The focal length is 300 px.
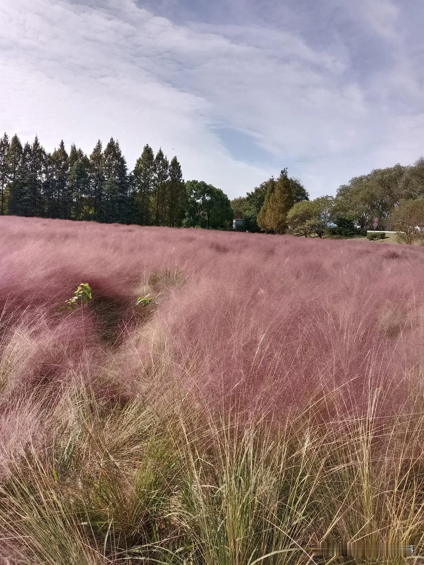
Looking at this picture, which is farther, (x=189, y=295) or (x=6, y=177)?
(x=6, y=177)

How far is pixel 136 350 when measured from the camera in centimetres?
200

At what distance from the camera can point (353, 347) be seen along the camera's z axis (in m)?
1.72

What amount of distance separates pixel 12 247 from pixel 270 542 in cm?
475

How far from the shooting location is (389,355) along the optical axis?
66.1 inches

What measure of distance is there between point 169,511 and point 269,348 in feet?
3.05

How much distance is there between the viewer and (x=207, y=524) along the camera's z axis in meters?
0.98

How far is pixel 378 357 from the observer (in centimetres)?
166

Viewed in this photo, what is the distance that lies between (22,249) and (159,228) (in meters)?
10.8

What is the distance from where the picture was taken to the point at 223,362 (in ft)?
5.32

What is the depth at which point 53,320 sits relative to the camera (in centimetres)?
247

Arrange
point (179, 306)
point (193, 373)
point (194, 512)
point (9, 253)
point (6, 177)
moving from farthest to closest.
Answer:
point (6, 177)
point (9, 253)
point (179, 306)
point (193, 373)
point (194, 512)

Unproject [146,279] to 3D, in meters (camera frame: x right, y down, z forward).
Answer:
(-0.96, -0.04, 4.35)

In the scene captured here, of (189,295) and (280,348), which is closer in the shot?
(280,348)

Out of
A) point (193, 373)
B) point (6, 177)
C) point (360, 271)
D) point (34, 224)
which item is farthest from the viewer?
point (6, 177)

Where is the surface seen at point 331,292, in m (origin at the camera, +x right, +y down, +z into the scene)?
(1.22, 0.10, 3.04)

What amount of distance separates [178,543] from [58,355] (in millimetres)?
1408

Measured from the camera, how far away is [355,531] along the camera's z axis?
968 mm

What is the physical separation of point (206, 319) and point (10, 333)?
56.9 inches

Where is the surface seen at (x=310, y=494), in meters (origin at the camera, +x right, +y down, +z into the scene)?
(0.34, 0.74, 1.04)

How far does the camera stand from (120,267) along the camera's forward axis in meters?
4.42

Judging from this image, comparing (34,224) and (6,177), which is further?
(6,177)

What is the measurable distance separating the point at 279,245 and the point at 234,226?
151 feet
